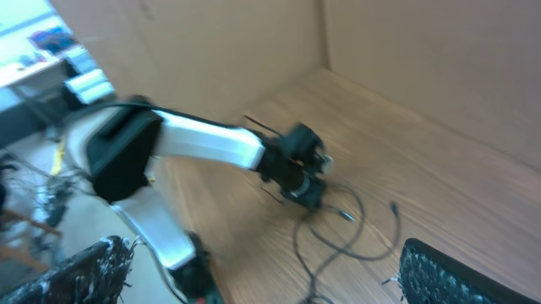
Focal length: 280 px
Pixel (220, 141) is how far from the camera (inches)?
16.5 inches.
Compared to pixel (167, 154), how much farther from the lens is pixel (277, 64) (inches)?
28.0 inches.
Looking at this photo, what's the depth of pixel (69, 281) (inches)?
2.5 inches.
